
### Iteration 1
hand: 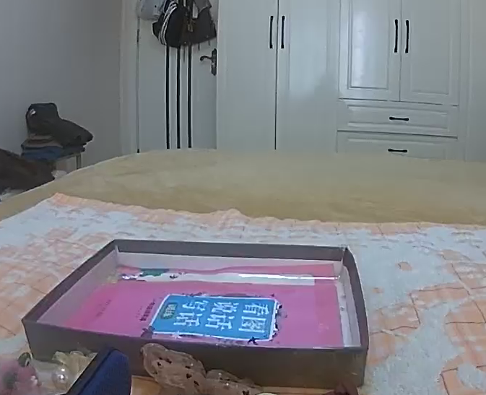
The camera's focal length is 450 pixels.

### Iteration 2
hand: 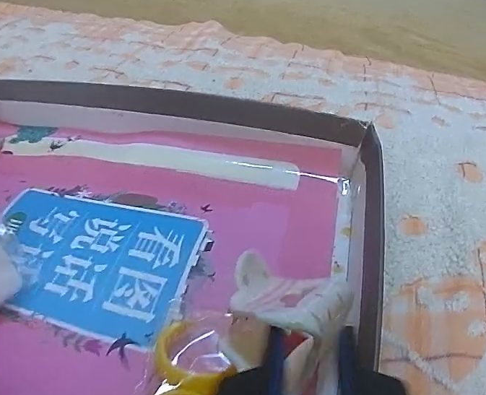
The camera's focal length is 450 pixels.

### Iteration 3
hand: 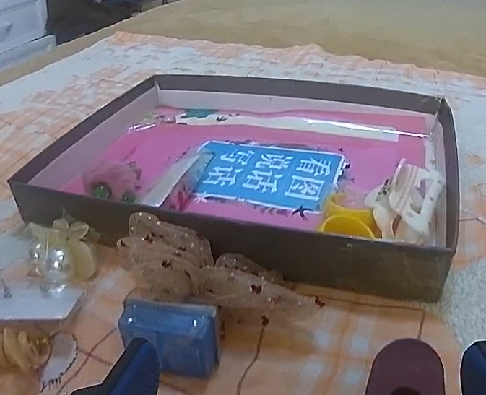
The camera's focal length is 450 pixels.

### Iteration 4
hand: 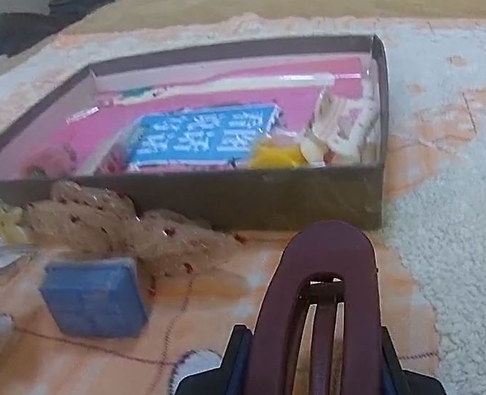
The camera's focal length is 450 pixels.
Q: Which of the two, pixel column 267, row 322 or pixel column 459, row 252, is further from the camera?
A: pixel column 459, row 252
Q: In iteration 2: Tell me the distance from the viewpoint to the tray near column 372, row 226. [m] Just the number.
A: 0.198
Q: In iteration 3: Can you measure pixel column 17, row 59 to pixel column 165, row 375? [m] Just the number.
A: 1.676
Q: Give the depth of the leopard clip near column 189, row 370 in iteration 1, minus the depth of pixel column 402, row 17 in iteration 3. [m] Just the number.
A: -0.720
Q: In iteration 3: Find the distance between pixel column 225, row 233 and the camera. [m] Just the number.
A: 0.239
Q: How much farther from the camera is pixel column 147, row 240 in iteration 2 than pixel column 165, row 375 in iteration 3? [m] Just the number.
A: 0.031
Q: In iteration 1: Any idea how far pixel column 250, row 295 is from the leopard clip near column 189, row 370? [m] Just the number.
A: 0.208
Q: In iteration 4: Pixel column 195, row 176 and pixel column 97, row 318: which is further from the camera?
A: pixel column 195, row 176
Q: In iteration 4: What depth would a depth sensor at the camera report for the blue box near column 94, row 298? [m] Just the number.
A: 0.173
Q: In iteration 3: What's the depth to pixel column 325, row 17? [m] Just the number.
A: 0.968
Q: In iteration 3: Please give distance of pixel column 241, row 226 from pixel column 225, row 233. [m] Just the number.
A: 0.011
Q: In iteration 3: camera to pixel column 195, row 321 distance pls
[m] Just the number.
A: 0.185
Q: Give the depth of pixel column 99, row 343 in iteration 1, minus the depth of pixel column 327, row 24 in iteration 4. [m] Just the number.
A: -0.221
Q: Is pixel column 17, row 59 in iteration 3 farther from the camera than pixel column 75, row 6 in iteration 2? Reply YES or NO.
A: YES
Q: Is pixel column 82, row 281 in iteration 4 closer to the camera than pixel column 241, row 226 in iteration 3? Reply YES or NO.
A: YES
